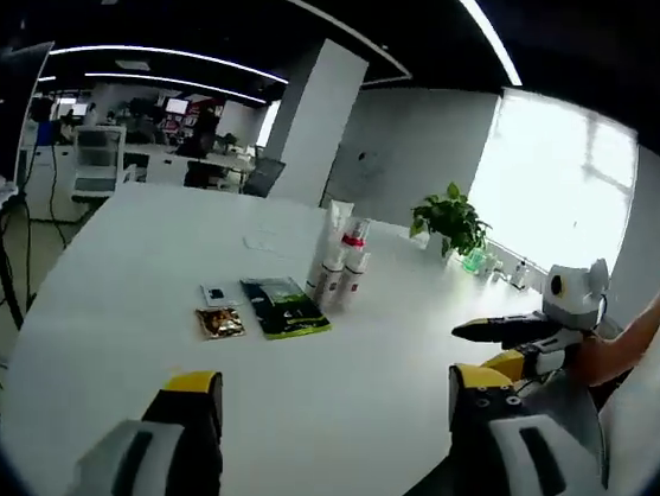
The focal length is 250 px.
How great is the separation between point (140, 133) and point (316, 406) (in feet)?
11.114

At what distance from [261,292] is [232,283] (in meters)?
0.057

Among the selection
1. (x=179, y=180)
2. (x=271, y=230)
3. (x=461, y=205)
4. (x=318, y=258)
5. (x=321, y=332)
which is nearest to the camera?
(x=321, y=332)

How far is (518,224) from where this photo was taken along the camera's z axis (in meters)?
1.914

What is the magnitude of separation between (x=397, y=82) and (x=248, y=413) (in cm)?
409.0

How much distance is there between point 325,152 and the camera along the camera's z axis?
2967mm

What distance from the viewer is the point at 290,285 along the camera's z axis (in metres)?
0.472

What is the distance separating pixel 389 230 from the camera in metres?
1.421

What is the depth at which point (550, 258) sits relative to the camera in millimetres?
1625

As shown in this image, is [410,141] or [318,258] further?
[410,141]

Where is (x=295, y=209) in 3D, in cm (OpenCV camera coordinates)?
(-16.0, -18.0, 115.2)

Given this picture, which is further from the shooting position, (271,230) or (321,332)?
(271,230)

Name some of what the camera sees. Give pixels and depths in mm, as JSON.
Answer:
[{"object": "small gold packet", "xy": [218, 322], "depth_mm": 316}, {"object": "potted plant", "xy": [450, 221], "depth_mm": 1044}, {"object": "white table", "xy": [132, 280], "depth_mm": 312}]

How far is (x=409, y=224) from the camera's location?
2868 millimetres

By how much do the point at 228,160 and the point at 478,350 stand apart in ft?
9.549

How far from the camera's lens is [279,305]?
0.397 m

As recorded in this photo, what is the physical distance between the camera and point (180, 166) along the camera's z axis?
6.272ft

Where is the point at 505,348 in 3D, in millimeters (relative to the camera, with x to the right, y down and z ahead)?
(212, 120, 230)
